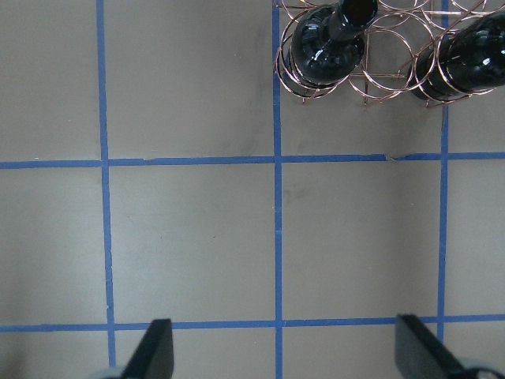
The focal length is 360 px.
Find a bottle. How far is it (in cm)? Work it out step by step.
Pixel: (470, 55)
Edges: (454, 34), (470, 92)
Apparent span = sqrt((470 - 454)**2 + (92 - 34)**2) = 60 px
Actual span ~ 6.4 cm
Depth = focal length * actual span / apparent span = 360 * 6.4 / 60 = 38.4 cm
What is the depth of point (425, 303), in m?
0.54
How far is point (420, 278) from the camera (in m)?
0.53
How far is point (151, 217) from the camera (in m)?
0.52
